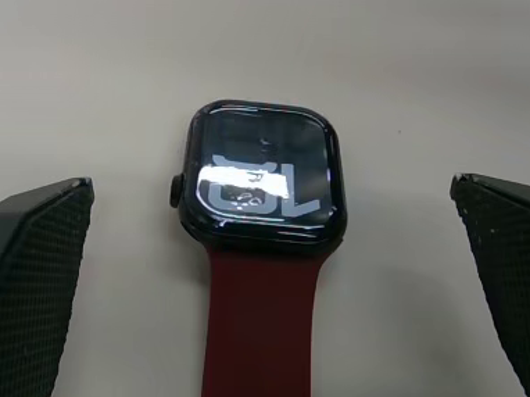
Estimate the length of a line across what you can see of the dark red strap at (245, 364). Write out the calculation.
True size ≈ 1.9 cm
Edge pixels: (205, 362), (310, 369)
Size in pixels = √((310 − 205)² + (369 − 362)²) = 105 px
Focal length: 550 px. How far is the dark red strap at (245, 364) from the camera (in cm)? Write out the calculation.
Distance from the camera = focal length × true size ÷ size in pixels = 550 × 1.9 ÷ 105 = 10.0 cm
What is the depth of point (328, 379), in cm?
10.5
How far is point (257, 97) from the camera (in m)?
0.145
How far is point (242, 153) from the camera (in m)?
0.117
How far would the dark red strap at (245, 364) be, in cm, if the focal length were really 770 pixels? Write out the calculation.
Distance from the camera = focal length × true size ÷ size in pixels = 770 × 1.9 ÷ 105 = 13.9 cm
